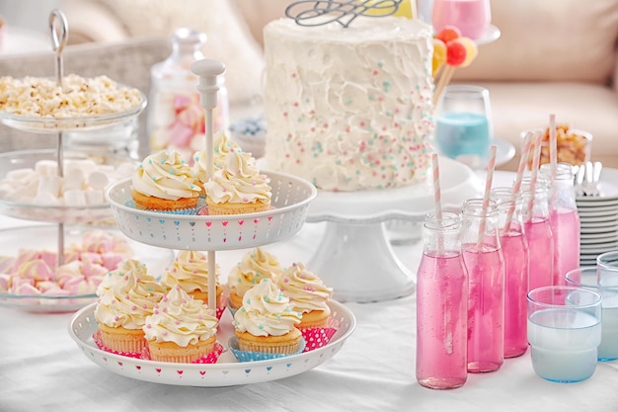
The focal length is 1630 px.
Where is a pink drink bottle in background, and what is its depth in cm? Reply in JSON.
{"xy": [442, 305], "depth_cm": 161.9}
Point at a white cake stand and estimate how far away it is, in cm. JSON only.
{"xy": [367, 238], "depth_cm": 197.4}
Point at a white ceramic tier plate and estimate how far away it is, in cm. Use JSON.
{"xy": [213, 370], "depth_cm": 159.7}
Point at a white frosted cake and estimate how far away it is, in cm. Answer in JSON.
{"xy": [350, 102], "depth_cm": 189.8}
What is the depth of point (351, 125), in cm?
190.7
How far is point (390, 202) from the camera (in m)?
1.880
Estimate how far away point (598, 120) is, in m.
3.364
